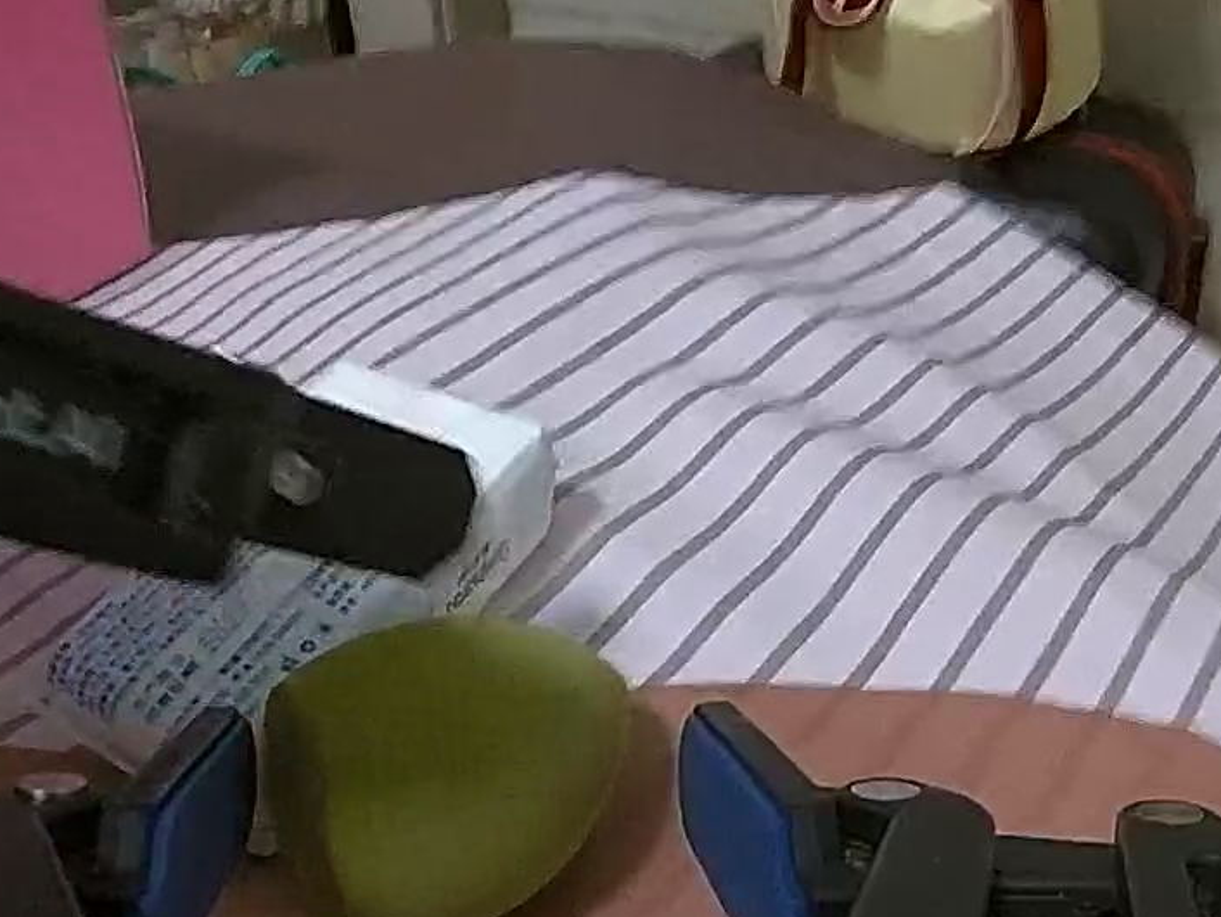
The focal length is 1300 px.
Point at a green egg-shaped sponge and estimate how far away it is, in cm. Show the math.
Pixel: (440, 765)
Edges: (279, 834), (627, 707)
Apparent size = sqrt((627 - 279)^2 + (834 - 707)^2) = 370 px
Actual size ≈ 4.5 cm
Distance = focal length * actual size / apparent size = 1300 * 4.5 / 370 = 15.8 cm
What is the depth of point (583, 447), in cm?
24.3
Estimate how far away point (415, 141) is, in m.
0.382
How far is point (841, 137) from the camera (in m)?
0.392
